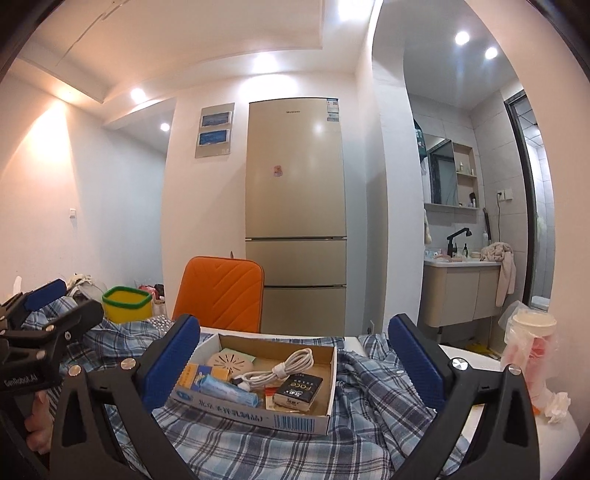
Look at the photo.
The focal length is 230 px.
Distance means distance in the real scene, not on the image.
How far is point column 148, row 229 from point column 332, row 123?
around 3.07 meters
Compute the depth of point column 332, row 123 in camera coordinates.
around 1.11 meters
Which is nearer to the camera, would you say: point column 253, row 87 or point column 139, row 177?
point column 253, row 87
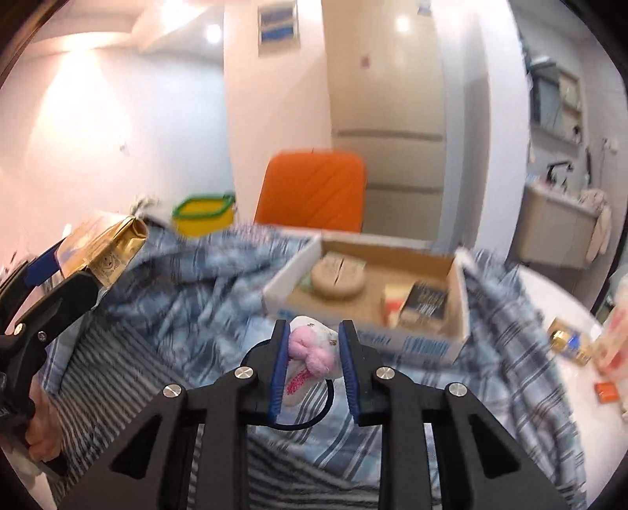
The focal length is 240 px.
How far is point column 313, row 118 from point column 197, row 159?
around 2.07 meters
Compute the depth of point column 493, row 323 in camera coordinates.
around 0.24 meters
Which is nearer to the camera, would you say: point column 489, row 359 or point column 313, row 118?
point column 489, row 359
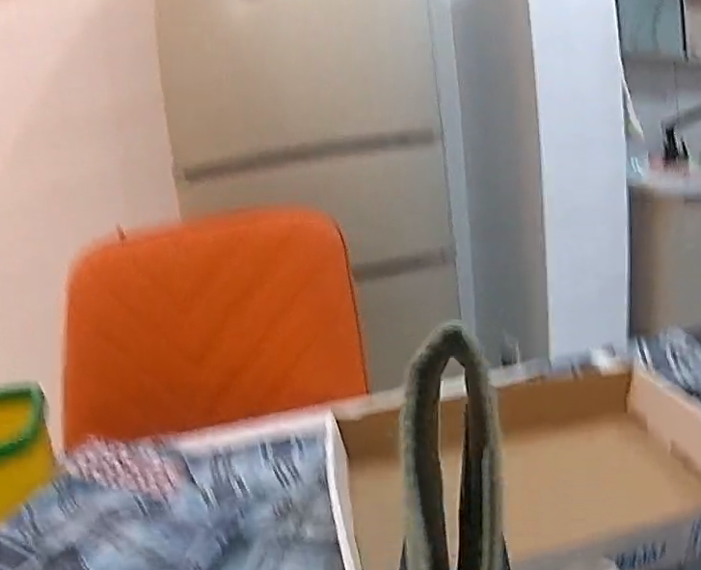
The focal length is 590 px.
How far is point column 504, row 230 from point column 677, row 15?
around 1.09 meters
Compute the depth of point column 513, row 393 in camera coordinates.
around 0.42 meters
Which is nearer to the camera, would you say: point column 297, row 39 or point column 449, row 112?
point column 297, row 39
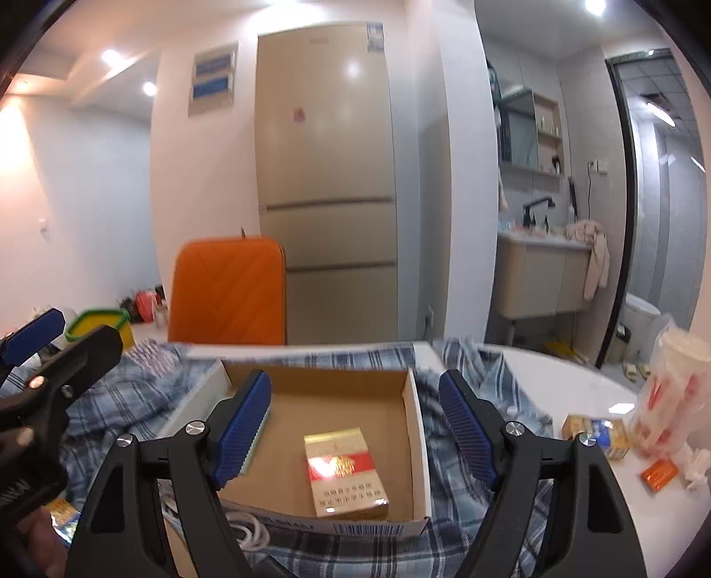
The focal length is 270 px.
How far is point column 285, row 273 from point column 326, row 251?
around 0.55 meters
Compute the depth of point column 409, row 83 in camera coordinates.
around 1.21 meters
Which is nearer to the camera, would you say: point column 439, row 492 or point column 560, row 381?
point column 439, row 492
